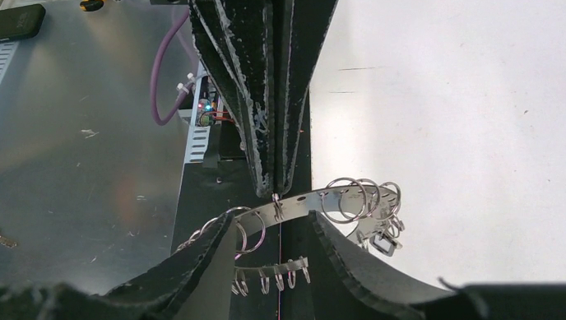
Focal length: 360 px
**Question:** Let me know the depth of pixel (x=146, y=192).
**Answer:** roughly 44.6 cm

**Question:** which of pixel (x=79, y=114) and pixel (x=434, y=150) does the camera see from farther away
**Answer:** pixel (x=79, y=114)

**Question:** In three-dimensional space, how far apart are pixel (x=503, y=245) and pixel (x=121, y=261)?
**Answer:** roughly 42.6 cm

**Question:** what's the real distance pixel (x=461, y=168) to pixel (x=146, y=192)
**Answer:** roughly 38.7 cm

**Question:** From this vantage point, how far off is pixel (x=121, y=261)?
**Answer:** roughly 40.5 cm

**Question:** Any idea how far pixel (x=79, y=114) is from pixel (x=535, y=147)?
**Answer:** roughly 61.0 cm

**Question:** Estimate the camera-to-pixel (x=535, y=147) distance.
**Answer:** roughly 42.8 cm

